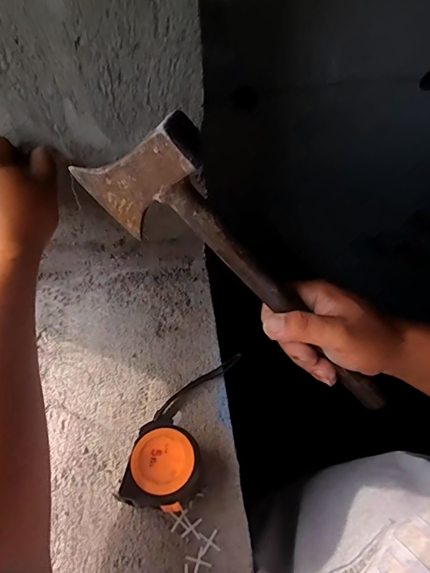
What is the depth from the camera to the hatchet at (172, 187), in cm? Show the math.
Opposite edges: (168, 114), (374, 409)
True span parallel to the image plane ≈ 33.1 cm
Span in pixels = √((374 − 168)² + (409 − 114)²) = 360 px
Focal length ≈ 400 px
Depth = focal length × true span ÷ span in pixels = 400 × 33.1 ÷ 360 = 36.8 cm
